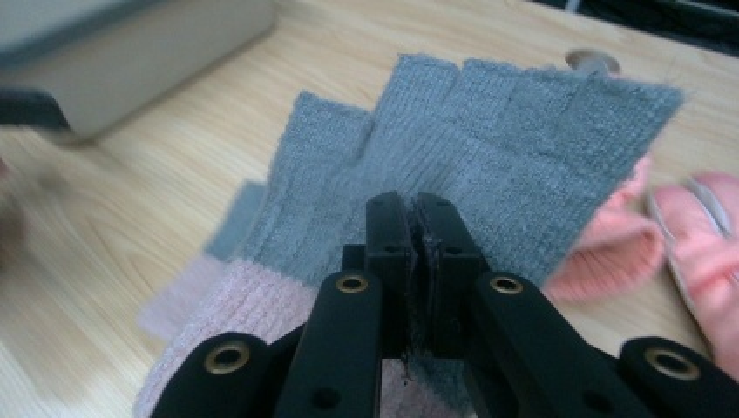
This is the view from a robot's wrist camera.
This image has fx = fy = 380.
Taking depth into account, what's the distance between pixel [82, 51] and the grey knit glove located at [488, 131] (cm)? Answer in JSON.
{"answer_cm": 29.9}
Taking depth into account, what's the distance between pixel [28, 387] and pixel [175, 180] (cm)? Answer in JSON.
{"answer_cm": 14.8}
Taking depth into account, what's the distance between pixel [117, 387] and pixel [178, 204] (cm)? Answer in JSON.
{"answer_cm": 12.1}
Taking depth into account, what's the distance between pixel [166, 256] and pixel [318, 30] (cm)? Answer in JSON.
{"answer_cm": 28.7}
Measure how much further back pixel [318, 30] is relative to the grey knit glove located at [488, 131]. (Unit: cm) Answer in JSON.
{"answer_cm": 29.6}
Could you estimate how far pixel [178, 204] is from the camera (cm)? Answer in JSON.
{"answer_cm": 27.1}
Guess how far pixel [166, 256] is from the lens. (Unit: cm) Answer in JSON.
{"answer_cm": 24.6}
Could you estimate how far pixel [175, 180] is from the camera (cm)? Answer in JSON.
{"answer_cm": 28.5}
